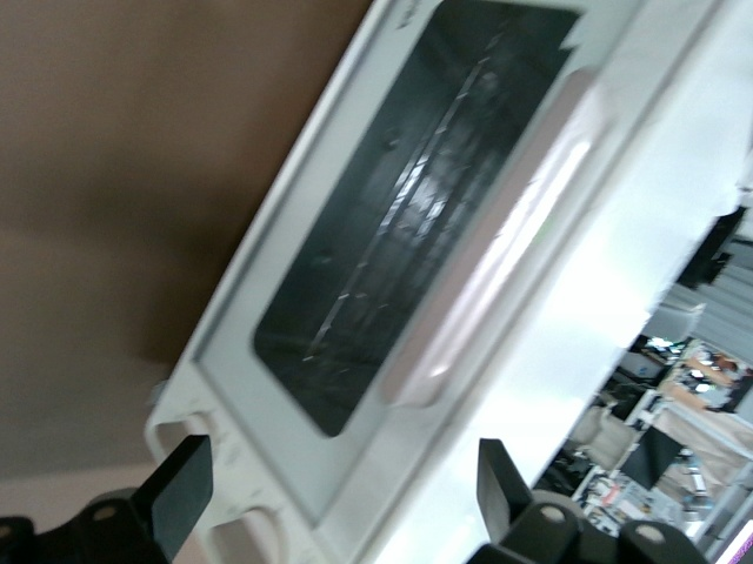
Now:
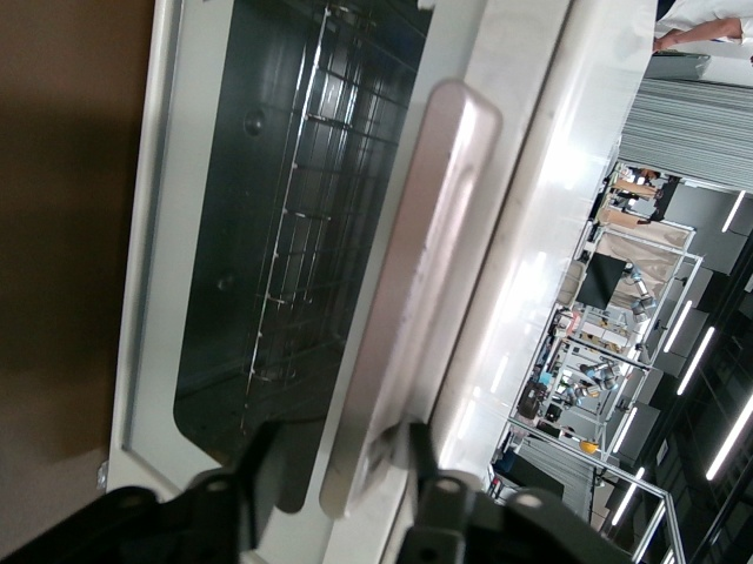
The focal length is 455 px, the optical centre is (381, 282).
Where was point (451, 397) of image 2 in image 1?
[512, 336]
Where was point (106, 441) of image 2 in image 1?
[174, 360]
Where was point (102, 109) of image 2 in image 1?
[290, 91]
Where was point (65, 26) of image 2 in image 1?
[293, 27]
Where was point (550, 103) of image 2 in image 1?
[650, 115]
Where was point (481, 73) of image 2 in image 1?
[600, 90]
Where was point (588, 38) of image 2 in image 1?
[690, 76]
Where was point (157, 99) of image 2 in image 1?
[334, 89]
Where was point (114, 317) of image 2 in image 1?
[227, 254]
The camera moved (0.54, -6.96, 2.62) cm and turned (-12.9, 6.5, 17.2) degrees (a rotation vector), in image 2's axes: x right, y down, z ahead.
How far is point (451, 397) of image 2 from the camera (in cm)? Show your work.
Same point in image 1: (512, 336)
Lens distortion: small
With the camera's turn undone = (512, 336) rotated by (12.9, -6.5, -17.2) degrees = (454, 202)
Shift in y = 202 − 397 = -195 px
Pixels from centre = 202 − 282 = -80 px
Depth = (focal length × move down − pixels from centre × move ahead) / shift = (455 × (-6.96) − (-80) × 2.62) / (-195) = (-3166.8 − (-209.6)) / (-195) = -2957.2 / (-195) = 15.2 cm
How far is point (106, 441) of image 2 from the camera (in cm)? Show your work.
Same point in image 1: (174, 360)
Lens distortion: small
With the camera's turn undone = (174, 360) rotated by (12.9, -6.5, -17.2) degrees = (134, 327)
Shift in y = 327 − 441 = -114 px
Pixels from centre = 327 − 282 = 45 px
Depth = (focal length × move down − pixels from centre × move ahead) / shift = (455 × (-6.96) − 45 × 2.62) / (-114) = (-3166.8 − 117.9) / (-114) = -3284.7 / (-114) = 28.8 cm
